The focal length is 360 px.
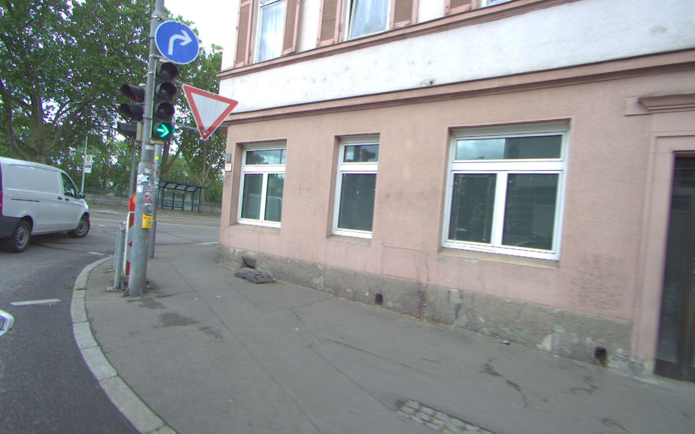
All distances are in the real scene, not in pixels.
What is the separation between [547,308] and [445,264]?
1452mm

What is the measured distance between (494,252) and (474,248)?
11.5 inches

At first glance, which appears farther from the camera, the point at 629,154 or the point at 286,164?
the point at 286,164

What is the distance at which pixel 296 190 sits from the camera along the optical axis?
7.16 meters

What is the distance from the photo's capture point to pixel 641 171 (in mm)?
4176

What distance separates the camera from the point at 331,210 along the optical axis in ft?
22.3

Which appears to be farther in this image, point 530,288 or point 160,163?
point 160,163

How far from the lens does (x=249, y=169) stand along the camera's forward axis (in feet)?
27.3

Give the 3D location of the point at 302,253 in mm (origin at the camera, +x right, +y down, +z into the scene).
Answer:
(-920, 502, 7027)

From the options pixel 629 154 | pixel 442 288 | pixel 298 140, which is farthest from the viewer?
pixel 298 140

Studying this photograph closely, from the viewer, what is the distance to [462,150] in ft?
18.3

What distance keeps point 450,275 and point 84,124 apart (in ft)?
122

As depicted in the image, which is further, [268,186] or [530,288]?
[268,186]

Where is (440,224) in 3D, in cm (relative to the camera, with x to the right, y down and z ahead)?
(143, -3, 558)

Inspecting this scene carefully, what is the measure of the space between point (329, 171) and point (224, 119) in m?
2.04

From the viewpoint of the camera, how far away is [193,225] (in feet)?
65.3

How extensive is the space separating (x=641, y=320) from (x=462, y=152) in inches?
121

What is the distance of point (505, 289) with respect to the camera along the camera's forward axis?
496 cm

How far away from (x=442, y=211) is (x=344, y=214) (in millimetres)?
1960

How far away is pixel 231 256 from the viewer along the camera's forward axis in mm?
8131

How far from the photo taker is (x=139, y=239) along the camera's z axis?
5.21 metres

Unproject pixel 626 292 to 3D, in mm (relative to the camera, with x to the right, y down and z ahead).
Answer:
(3281, 743, 4222)

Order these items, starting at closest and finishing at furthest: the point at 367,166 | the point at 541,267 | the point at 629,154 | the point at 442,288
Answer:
1. the point at 629,154
2. the point at 541,267
3. the point at 442,288
4. the point at 367,166
